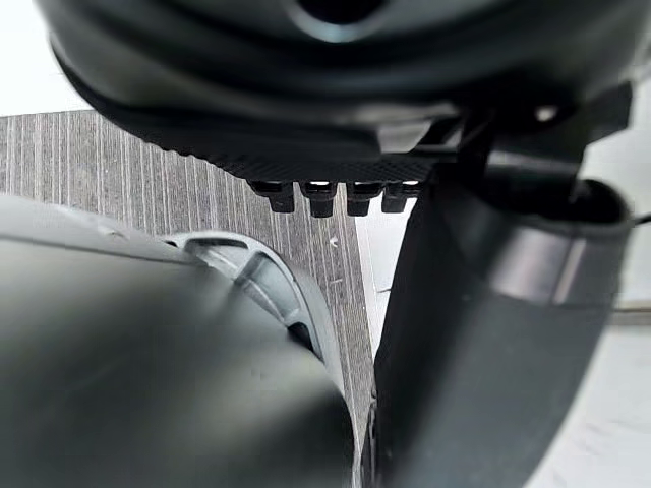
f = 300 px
Let me know the depth of point (262,472). Reply in plain English. -> Point (262,472) has a depth from the camera of 64 millimetres.
Let me know the depth of point (286,350). Reply in plain English. -> Point (286,350) has a depth from the camera of 105 millimetres.
Let me know the depth of point (359,323). Reply in plain English. -> Point (359,323) has a depth from the camera of 570 millimetres.
Let me know the depth of point (314,240). Reply in plain English. -> Point (314,240) has a depth from the camera of 576 millimetres.
Let me know the depth of point (180,305). Reply in plain English. -> Point (180,305) has a depth from the camera of 88 millimetres.
Let me know the depth of point (106,253). Reply in plain English. -> Point (106,253) has a depth from the camera of 88 millimetres.
what is distance between point (314,240) and point (286,350)
Reply in plain English. -> Point (314,240) and point (286,350) sit about 477 millimetres from each other.
